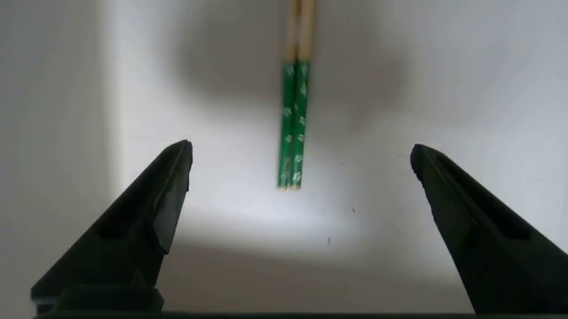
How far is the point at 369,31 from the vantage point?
15.3 centimetres

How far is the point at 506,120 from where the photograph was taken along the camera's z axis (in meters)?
0.163

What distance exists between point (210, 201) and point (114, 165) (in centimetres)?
6.6

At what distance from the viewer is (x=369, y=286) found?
0.689 ft

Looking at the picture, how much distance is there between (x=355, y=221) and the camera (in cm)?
19.3

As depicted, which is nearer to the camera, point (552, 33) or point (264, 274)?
point (552, 33)

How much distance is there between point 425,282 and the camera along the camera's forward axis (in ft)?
0.672

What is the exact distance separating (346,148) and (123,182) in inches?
5.81

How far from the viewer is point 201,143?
0.181 meters

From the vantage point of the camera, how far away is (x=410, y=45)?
154 millimetres

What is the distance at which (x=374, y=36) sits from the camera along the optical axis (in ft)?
0.504

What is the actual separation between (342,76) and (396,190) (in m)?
0.079

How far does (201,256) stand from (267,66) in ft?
0.466

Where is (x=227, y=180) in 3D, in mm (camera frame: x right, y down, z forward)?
(-36, 14, 189)

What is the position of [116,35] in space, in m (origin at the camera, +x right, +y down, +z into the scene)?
(-0.093, -0.068, 0.161)

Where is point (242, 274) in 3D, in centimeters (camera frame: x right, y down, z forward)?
(-3.0, 8.6, 21.5)

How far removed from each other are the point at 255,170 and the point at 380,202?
0.083 meters

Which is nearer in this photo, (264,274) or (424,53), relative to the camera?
(424,53)

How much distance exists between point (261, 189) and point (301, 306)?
102 millimetres

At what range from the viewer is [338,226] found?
0.195 meters
